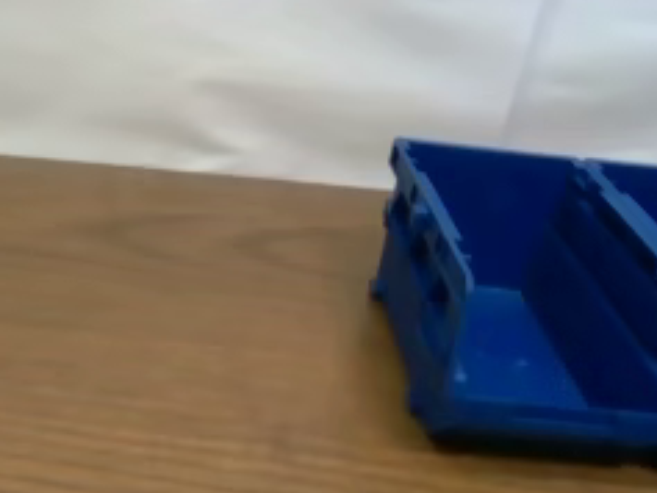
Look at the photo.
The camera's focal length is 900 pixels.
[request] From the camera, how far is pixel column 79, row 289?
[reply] 44.7 cm
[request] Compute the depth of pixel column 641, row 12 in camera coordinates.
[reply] 58.7 cm
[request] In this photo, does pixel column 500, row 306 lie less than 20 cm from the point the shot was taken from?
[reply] no
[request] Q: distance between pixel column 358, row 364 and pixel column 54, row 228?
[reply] 19.1 cm
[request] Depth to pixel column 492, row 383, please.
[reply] 44.0 cm
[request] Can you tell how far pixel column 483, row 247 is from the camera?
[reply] 50.2 cm
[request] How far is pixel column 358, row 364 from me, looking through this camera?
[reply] 44.1 cm
